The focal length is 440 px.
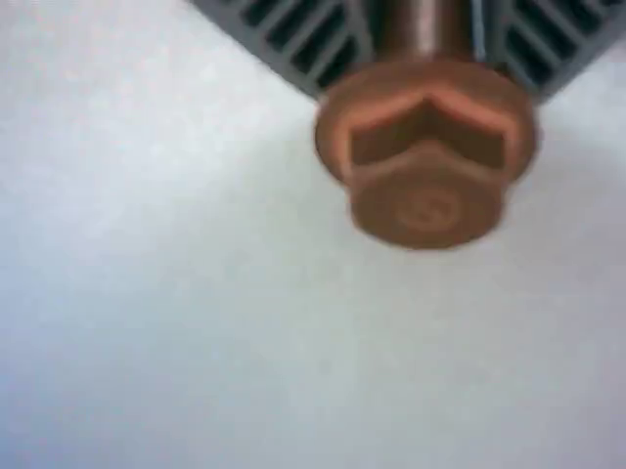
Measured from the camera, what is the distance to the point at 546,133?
0.10 metres

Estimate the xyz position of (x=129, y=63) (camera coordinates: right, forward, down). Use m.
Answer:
(-0.041, 0.099, -0.038)

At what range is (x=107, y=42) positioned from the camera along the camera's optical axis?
9.7cm

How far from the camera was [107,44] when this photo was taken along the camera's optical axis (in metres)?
0.10

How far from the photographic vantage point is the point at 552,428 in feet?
0.50

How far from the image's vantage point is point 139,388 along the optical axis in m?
0.17

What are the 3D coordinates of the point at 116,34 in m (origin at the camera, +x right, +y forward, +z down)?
(-0.042, 0.096, -0.043)

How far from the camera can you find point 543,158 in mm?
99

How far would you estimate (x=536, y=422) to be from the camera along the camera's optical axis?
6.00 inches

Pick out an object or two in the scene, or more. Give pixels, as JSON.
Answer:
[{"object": "bolt", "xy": [427, 157]}]

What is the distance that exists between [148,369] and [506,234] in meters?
0.13

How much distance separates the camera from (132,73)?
100 mm
